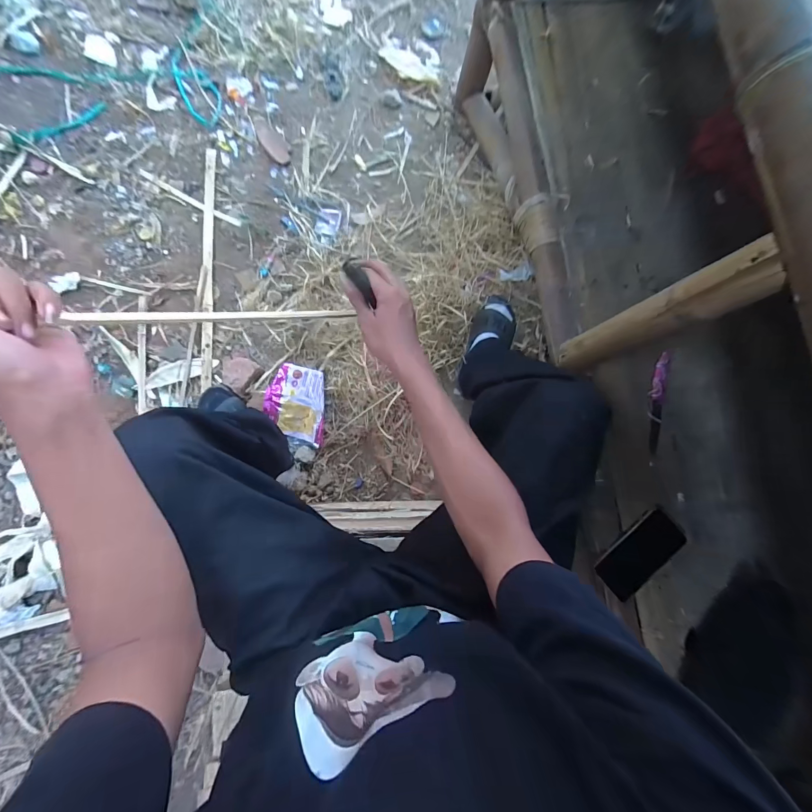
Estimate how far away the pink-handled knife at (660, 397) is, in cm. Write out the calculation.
Edges: (665, 351), (651, 456)
True size across the view ≈ 19.8 cm
Size in pixels = √((665 - 651)² + (456 - 351)²) = 106 px
Focal length ≈ 370 px
Distance from the camera = focal length × true size / size in pixels = 370 × 19.8 / 106 = 69.1 cm
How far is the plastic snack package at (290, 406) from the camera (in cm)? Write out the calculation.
Edges: (295, 364), (295, 440)
True size across the view ≈ 18.5 cm
Size in pixels = 440 - 364 = 76 px
Distance from the camera = focal length × true size / size in pixels = 370 × 18.5 / 76 = 90.1 cm
